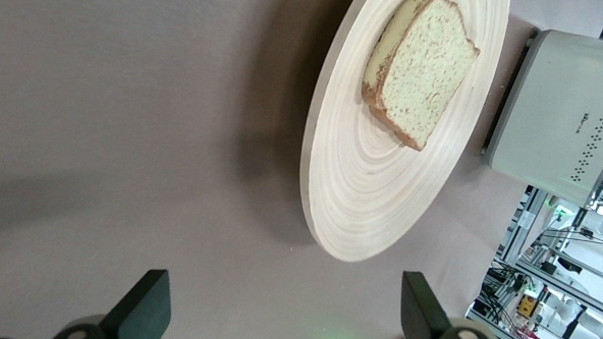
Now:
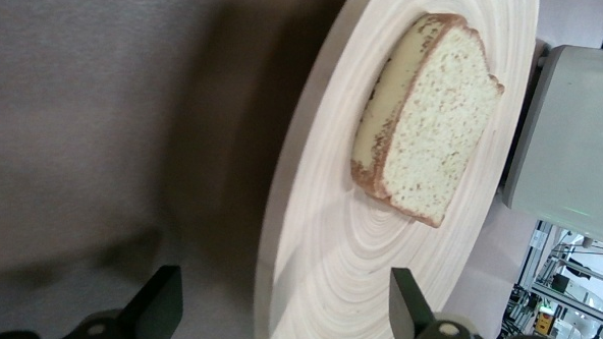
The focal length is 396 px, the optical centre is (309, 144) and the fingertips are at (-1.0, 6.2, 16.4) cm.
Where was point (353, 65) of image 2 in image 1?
[369, 15]
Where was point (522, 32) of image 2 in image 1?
[497, 9]
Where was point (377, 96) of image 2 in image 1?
[383, 39]
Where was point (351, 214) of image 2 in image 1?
[359, 123]
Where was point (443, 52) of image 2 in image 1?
[429, 15]
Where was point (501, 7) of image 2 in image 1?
out of view
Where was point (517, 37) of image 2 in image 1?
[494, 13]
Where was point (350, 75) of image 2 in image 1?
[367, 22]
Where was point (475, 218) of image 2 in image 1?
[452, 155]
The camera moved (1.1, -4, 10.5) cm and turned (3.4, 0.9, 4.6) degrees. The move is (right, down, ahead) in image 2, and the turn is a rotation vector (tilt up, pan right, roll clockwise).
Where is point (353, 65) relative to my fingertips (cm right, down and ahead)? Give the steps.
In image 1: (369, 15)
Lens distortion: small
Without the rotation = (369, 15) rotated by (-3.4, -0.9, -4.6) degrees = (352, 37)
Shift in y = 37 - 65 = -28 px
Pixels from centre = 37 - 144 = -107 px
Depth = (focal length × move down - pixels from centre × move ahead) / shift = (396 × (-4) - (-107) × 10.5) / (-28) = (-1584 - (-1123.5)) / (-28) = -460.5 / (-28) = 16.4 cm
Right of the camera = (x - centre x) × depth / focal length = (353 - 309) × 16.4 / 396 = 1.8 cm
Down from the camera = (y - centre y) × depth / focal length = (65 - 144) × 16.4 / 396 = -3.3 cm
Offset = (right, down, depth) - fingertips = (1.8, -3.3, 16.4) - (-1.0, 6.2, 16.4) = (2.8, -9.5, 0.0) cm
Between the fingers? no
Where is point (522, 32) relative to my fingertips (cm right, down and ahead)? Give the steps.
In image 1: (497, 9)
Lens distortion: small
Without the rotation = (497, 9) rotated by (-3.4, -0.9, -4.6) degrees = (476, 22)
Shift in x = 476 - 522 = -46 px
Pixels from centre = 476 - 309 = 167 px
Depth = (focal length × move right - pixels from centre × move ahead) / shift = (396 × 1.1 - 167 × 10.5) / (-46) = (435.6 - 1753.5) / (-46) = -1317.9 / (-46) = 28.7 cm
Right of the camera ≈ 15.5 cm
Down from the camera ≈ -8.3 cm
Offset = (right, down, depth) - fingertips = (15.5, -8.3, 28.7) - (-1.0, 6.2, 16.4) = (16.5, -14.5, 12.3) cm
Between the fingers? no
